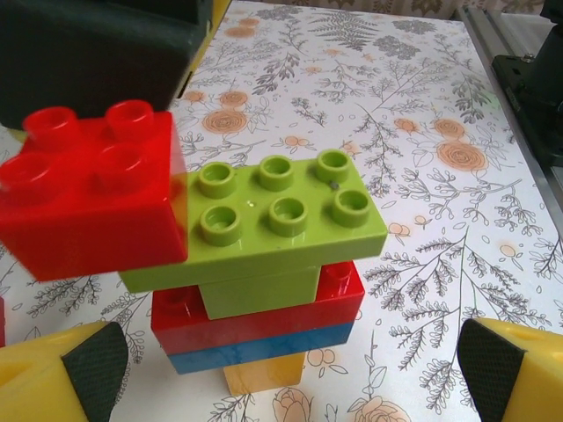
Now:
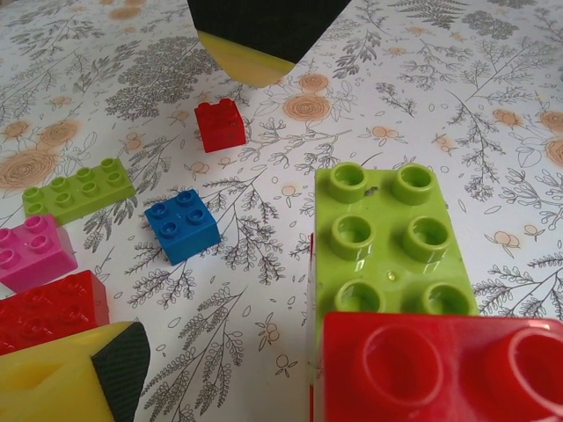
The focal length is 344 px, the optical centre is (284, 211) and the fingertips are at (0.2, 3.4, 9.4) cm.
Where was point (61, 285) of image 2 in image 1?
out of view
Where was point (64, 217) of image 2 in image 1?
out of view
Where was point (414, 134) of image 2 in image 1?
[323, 142]
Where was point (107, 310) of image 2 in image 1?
[4, 322]
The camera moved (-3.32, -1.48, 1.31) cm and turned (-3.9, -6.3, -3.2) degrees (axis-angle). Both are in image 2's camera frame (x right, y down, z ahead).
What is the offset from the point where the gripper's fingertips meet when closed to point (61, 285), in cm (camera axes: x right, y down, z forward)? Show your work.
In image 1: out of view, so can't triangulate
Depth by eye ≈ 16.4 cm
Right of the camera ≈ -10.8 cm
Down from the camera ≈ 3.6 cm
From the fingertips = (right, down, depth) - fingertips = (-10.8, 3.6, 16.4) - (0.2, 3.4, 9.4) = (-11.0, 0.2, 7.0) cm
Between the fingers? no
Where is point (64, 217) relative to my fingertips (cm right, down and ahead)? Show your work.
In image 1: out of view, so can't triangulate
Depth by eye ≈ 21.1 cm
Right of the camera ≈ -13.7 cm
Down from the camera ≈ 0.4 cm
From the fingertips = (right, down, depth) - fingertips = (-13.7, 0.4, 21.1) - (0.2, 3.4, 9.4) = (-13.9, -3.0, 11.7) cm
Between the fingers? no
